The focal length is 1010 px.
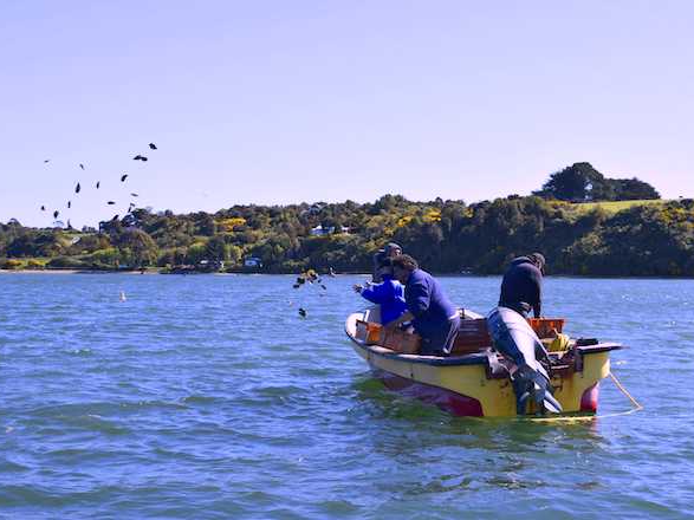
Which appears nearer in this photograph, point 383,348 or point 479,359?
point 479,359

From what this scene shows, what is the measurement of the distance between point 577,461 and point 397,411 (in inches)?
165

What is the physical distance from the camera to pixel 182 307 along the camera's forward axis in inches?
1924

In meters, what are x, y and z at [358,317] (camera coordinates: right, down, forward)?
(0.26, 1.24, 21.86)

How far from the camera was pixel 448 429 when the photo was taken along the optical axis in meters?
14.0

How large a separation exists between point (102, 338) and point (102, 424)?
604 inches

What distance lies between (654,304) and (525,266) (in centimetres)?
3715

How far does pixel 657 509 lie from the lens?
10.1 metres

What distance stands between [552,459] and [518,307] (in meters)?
3.28

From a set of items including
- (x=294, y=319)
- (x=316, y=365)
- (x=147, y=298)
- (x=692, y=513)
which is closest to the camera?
(x=692, y=513)

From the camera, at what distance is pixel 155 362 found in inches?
898

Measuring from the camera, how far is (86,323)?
1435 inches

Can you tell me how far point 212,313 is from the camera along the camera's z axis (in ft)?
142

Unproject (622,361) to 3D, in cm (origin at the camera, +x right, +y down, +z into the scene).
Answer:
(627, 230, 2299)

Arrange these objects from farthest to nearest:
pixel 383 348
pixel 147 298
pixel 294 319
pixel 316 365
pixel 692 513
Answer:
pixel 147 298
pixel 294 319
pixel 316 365
pixel 383 348
pixel 692 513

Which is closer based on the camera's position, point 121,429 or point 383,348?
point 121,429

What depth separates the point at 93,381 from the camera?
19.3m

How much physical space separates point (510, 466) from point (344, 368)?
1043cm

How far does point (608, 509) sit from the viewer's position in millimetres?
10120

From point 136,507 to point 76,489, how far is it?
980mm

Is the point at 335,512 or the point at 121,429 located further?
the point at 121,429

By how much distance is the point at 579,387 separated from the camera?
14.2m

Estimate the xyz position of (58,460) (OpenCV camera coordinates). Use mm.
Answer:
(-3473, 2413, 12235)
